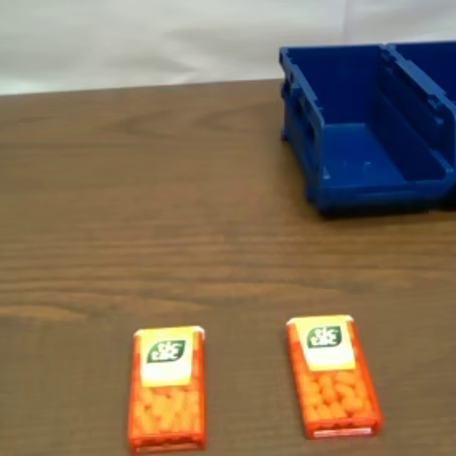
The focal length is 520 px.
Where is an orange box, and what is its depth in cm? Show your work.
Position in the image: (328, 360)
Opposite edges: (295, 383), (366, 370)
Size in the image = sqrt((366 - 295)^2 + (383 - 370)^2) = 72 px
Actual size ≈ 3.7 cm
Depth = focal length * actual size / size in the image = 520 * 3.7 / 72 = 26.7 cm
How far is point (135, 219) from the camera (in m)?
0.402
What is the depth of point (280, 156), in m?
0.474
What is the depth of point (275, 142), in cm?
49.8
